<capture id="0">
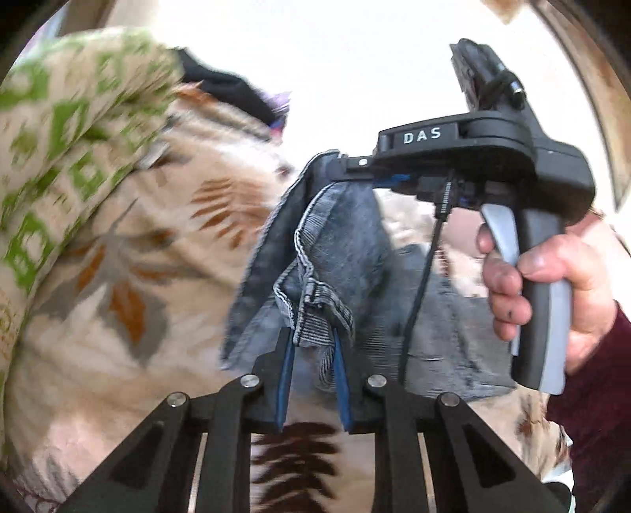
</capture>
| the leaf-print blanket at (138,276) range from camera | 14.2 cm. |
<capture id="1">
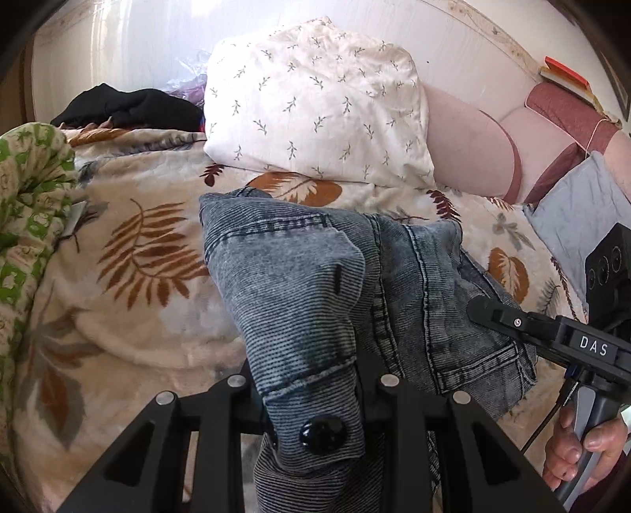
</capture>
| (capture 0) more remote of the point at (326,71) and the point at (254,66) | The point at (254,66). |
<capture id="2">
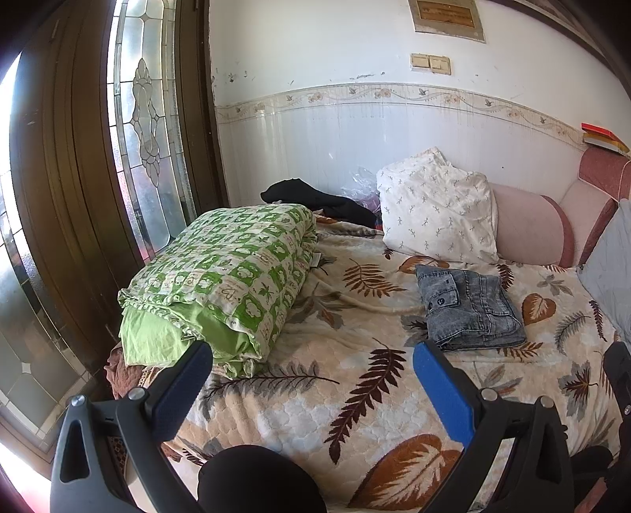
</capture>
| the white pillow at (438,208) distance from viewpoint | 61.4 cm. |
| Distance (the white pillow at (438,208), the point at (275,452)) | 68.9 cm. |
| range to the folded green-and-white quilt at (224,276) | 31.7 cm. |
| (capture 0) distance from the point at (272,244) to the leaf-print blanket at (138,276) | 10.2 cm. |
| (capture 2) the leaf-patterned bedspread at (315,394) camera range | 32.2 cm. |
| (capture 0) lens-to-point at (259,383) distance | 7.3 cm. |
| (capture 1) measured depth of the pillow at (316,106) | 27.2 cm. |
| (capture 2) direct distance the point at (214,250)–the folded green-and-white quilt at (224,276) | 10.5 cm. |
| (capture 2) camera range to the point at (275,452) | 25.2 cm. |
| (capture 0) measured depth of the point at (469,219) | 58.2 cm. |
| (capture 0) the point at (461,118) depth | 7.5 cm. |
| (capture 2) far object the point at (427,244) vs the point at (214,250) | The point at (427,244). |
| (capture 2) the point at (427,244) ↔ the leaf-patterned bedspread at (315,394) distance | 51.3 cm. |
